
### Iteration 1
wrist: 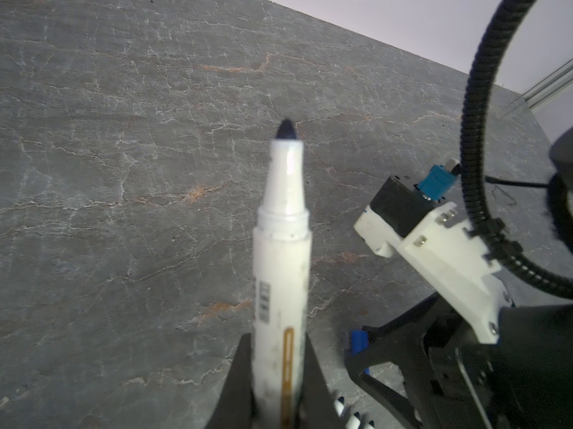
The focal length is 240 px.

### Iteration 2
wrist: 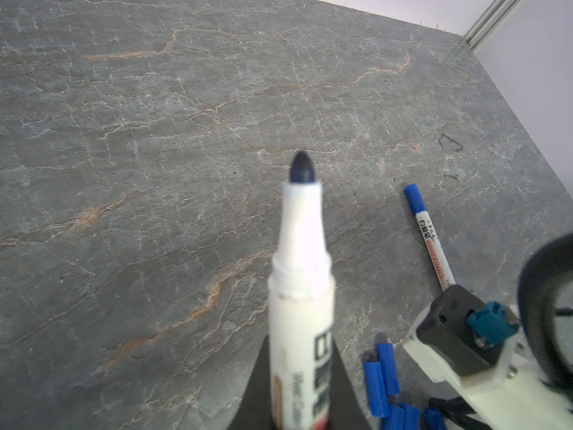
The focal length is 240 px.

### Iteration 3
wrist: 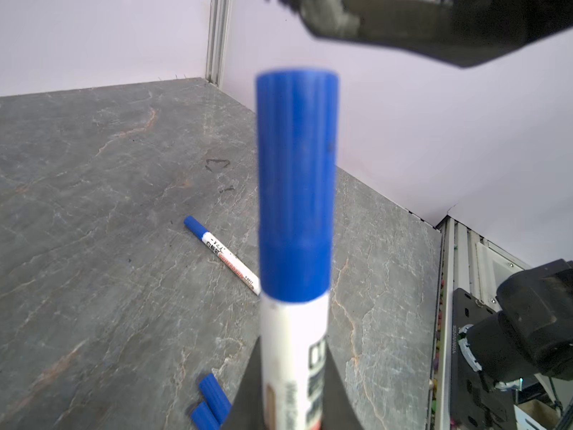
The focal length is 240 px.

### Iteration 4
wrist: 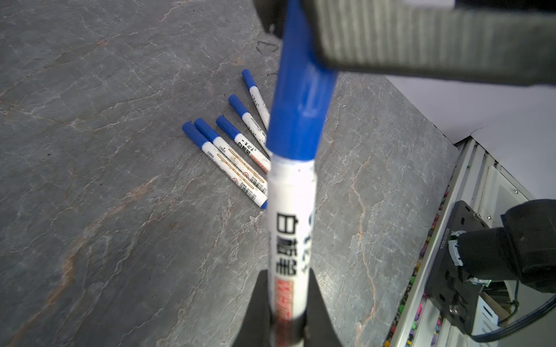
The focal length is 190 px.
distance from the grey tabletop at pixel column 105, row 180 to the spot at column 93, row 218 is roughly 3.7 cm
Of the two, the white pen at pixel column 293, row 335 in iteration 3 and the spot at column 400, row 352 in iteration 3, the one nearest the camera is the white pen at pixel column 293, row 335 in iteration 3.
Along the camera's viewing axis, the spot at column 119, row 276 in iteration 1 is 17.6 cm out.
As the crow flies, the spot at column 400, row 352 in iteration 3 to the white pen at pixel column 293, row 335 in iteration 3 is 31.4 cm.
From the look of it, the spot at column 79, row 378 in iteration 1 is 14.7 cm from the camera.
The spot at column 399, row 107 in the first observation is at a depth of 40.0 cm.
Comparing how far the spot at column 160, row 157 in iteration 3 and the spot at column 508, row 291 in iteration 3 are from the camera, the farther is the spot at column 160, row 157 in iteration 3.
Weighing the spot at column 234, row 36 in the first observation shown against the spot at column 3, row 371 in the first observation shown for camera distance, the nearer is the spot at column 3, row 371 in the first observation shown.
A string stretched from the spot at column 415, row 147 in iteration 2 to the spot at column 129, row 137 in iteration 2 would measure 34.7 cm.
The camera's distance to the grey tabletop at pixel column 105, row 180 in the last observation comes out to 19.8 cm.
